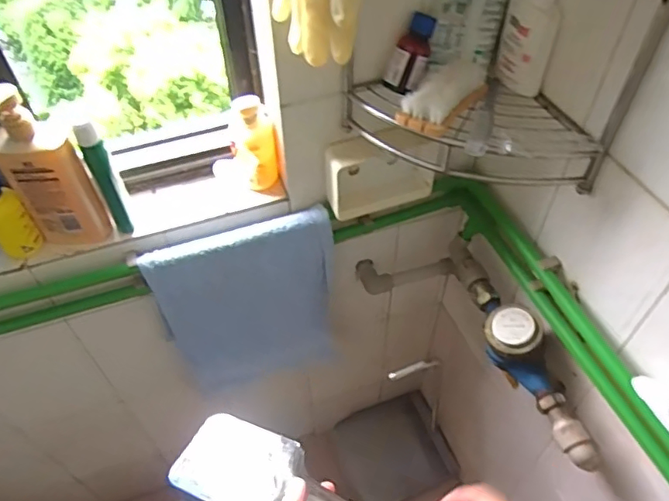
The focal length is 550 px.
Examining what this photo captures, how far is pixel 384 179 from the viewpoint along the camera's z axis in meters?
0.901

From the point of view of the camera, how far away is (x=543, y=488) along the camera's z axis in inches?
39.62

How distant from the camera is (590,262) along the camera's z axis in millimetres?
750

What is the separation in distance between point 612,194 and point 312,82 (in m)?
0.399

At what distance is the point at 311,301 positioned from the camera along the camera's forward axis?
1001 mm

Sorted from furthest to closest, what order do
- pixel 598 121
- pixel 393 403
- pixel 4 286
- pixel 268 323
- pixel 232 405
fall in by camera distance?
pixel 393 403
pixel 232 405
pixel 268 323
pixel 4 286
pixel 598 121

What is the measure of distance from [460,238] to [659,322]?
393 millimetres

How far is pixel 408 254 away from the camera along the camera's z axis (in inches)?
41.84

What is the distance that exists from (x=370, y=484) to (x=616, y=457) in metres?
0.910

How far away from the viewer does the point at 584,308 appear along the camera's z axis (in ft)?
2.554

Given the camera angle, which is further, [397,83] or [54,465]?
[54,465]

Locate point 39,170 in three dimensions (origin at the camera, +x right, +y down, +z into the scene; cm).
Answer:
(-37.6, -10.1, 68.9)

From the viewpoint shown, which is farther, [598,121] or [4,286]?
[4,286]

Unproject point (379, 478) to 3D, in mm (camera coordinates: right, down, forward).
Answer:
(132, 673, 1575)

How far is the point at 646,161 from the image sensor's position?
0.616 m

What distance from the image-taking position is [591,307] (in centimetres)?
76.4

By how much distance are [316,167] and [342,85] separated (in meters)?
0.137

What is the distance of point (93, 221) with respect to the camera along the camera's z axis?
0.774 metres

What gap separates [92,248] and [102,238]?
0.81 inches

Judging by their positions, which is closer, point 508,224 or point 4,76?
point 4,76

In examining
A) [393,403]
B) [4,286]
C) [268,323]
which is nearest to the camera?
[4,286]

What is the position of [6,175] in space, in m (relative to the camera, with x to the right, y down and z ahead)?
(-0.424, -0.096, 0.698)

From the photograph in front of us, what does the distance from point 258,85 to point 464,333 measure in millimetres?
753
